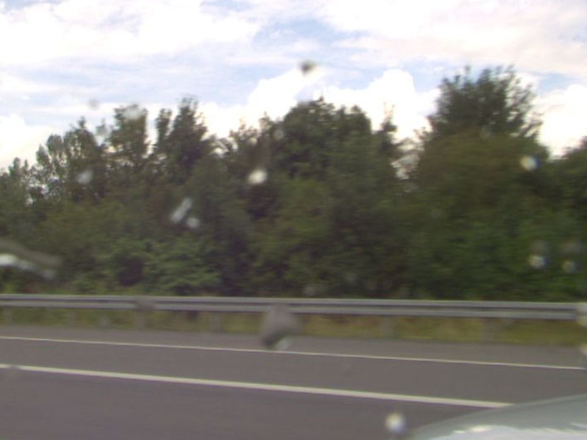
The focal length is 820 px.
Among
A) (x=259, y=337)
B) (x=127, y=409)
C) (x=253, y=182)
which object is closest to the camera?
(x=127, y=409)

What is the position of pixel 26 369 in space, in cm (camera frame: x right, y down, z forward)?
(-389, 209, 1146)

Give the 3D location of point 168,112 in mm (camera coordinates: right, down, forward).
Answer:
(-7513, -6189, 48576)

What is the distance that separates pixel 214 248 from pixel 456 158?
352 inches

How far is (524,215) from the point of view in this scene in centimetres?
2851

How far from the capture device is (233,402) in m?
8.96

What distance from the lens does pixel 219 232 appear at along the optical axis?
3135 centimetres

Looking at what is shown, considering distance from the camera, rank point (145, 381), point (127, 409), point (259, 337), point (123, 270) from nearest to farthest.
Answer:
point (127, 409), point (145, 381), point (259, 337), point (123, 270)

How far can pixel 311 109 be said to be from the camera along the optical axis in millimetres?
44651

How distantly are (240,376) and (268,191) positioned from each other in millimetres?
24605

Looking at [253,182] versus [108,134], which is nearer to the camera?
[253,182]

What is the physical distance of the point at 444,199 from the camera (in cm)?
2818

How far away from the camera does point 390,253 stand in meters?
28.8

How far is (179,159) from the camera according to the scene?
46.2m

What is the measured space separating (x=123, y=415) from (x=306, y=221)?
22415 mm

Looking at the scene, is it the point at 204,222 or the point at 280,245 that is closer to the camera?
the point at 280,245

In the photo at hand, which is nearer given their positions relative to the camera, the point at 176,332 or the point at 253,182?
the point at 176,332

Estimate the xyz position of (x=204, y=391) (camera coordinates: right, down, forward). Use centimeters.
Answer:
(-109, 198, 975)

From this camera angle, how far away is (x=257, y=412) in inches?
329

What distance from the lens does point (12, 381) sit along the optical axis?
10.4 m

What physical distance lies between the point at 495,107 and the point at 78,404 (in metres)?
39.9

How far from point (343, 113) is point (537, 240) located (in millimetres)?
16417

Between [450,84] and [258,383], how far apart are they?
37462 millimetres
